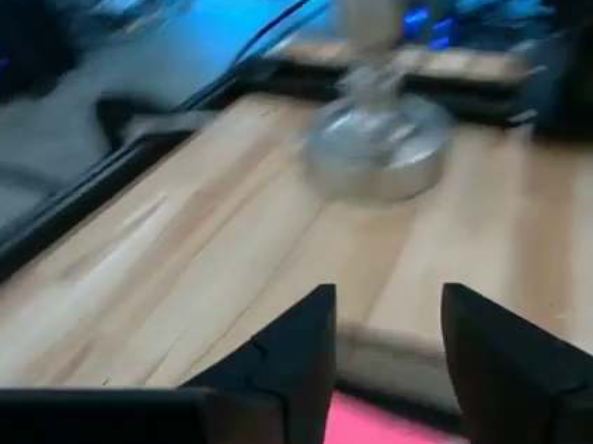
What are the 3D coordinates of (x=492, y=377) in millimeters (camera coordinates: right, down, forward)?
(34, 27, 74)

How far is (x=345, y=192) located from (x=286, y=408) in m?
0.298

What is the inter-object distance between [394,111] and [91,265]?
25.4 centimetres

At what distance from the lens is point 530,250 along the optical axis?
291 mm

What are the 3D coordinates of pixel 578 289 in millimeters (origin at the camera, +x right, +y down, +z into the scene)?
(173, 41, 259)

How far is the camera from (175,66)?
297.3cm

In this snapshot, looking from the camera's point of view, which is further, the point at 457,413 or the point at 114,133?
the point at 114,133

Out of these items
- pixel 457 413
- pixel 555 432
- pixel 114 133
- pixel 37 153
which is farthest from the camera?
pixel 37 153

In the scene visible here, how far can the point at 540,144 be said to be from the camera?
0.388 meters

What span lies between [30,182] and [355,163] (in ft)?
7.187

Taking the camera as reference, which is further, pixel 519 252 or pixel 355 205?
pixel 355 205

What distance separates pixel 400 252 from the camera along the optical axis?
0.306 meters

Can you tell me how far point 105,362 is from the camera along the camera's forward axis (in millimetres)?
270

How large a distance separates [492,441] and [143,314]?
0.840 ft

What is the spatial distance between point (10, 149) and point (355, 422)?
269.2 cm

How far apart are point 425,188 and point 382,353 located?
0.158 metres

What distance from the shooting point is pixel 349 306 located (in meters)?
0.276

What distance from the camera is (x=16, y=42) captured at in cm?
262.8

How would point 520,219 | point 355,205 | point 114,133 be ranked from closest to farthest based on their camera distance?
point 520,219 < point 355,205 < point 114,133

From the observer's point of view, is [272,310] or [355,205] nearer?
[272,310]

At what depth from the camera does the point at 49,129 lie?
8.365 feet

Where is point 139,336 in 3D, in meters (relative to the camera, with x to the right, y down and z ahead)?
(-0.092, 0.069, 0.282)

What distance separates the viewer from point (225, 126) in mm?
485
